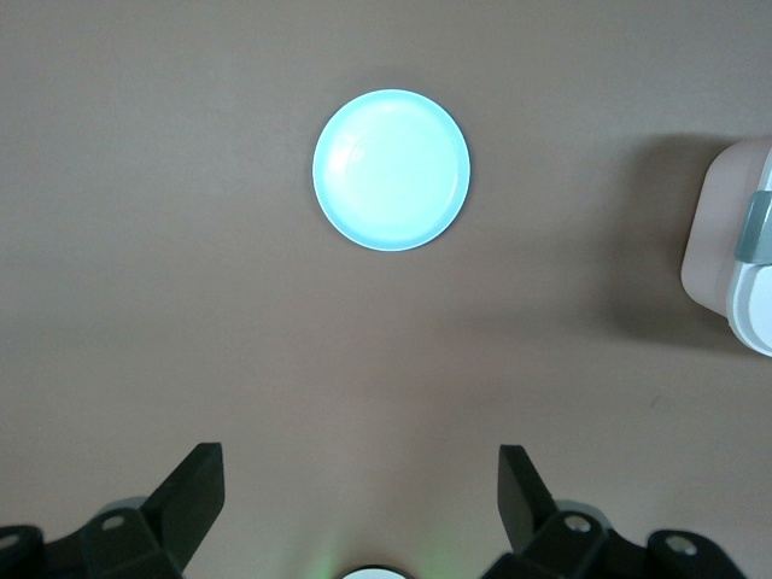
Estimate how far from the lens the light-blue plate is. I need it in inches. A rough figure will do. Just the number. 22
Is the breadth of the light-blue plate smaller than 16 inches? yep
